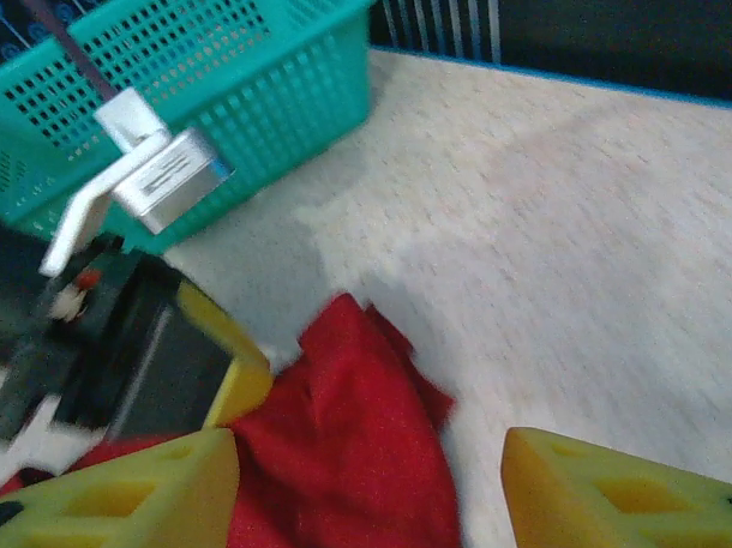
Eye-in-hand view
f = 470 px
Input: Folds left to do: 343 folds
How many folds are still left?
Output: 343 folds
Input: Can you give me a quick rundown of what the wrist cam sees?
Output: A red cloth lies on a pale, speckled surface, with a green perforated plastic basket at the upper left. Yellow gripper fingers show at the bottom edge, and another black and yellow device with a silver, boxy part mounted above it reaches in from the left. The image is a bit blurry.
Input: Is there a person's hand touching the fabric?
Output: No, no hand in view.
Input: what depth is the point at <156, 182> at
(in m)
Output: I'd estimate 0.174 metres.
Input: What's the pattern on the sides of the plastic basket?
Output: It has rows of small holes all over its sides.
